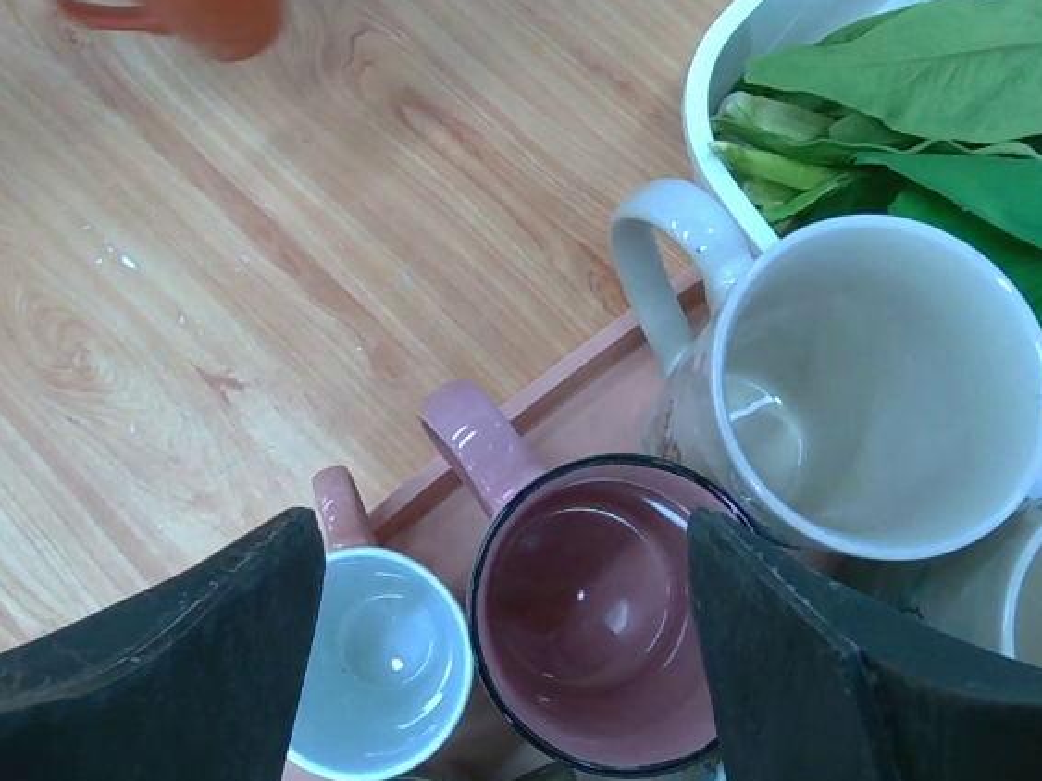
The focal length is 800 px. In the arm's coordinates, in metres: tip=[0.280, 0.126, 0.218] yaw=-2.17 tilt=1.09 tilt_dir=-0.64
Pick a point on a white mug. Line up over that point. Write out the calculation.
White mug: at (857, 402)
Going straight down, the gripper lands at: (471, 552)
Gap right in the image ~ 0.142 m
Gap up in the image ~ 0.057 m
Image right, in the arm's axes = (cos(yaw), sin(yaw)) = (cos(-2.17), sin(-2.17)) = (-0.564, -0.826)
Image up, in the arm's axes = (-sin(yaw), cos(yaw)) = (0.826, -0.564)
Move = gap right * image right + gap up * image up = 0.142 * (-0.564, -0.826) + 0.057 * (0.826, -0.564) = (-0.033, -0.149) m
Goal = tip + move = (0.280, 0.126) + (-0.033, -0.149) = (0.247, -0.023) m
Distance to move = sqrt((-0.033)**2 + (-0.149)**2) = 0.153 m
Lined up to begin with (within 0.02 m)? 0.153 >= 0.02, so no
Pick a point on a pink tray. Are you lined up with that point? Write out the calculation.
Pink tray: at (578, 411)
Going straight down, the gripper lands at: (471, 552)
Gap right in the image ~ 0.047 m
Gap up in the image ~ 0.067 m
Image right, in the arm's axes = (cos(yaw), sin(yaw)) = (cos(-2.17), sin(-2.17)) = (-0.564, -0.826)
Image up, in the arm's axes = (-sin(yaw), cos(yaw)) = (0.826, -0.564)
Move = gap right * image right + gap up * image up = 0.047 * (-0.564, -0.826) + 0.067 * (0.826, -0.564) = (0.029, -0.077) m
Goal = tip + move = (0.280, 0.126) + (0.029, -0.077) = (0.309, 0.049) m
Distance to move = sqrt(0.029**2 + (-0.077)**2) = 0.082 m
Lined up (within 0.02 m)? 0.082 >= 0.02, so no
